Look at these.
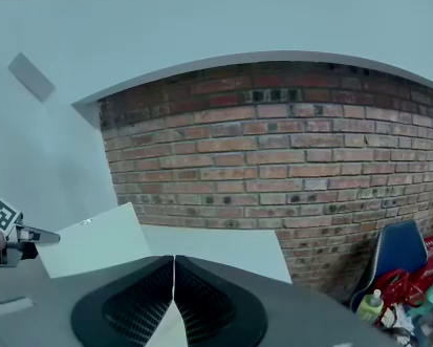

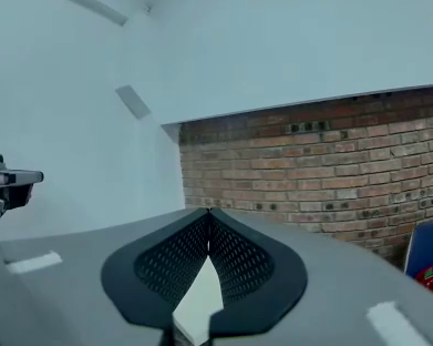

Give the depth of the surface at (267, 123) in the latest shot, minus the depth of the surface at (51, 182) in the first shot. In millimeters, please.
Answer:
368 mm.
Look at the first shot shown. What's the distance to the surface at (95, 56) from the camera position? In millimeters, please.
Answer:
Approx. 405 mm.
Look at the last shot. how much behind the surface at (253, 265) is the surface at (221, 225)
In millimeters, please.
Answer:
Approx. 20 mm.
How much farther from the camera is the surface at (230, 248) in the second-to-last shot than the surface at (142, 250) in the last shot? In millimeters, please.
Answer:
529 mm.
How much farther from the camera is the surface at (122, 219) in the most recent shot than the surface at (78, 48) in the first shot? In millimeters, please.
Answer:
526 mm.
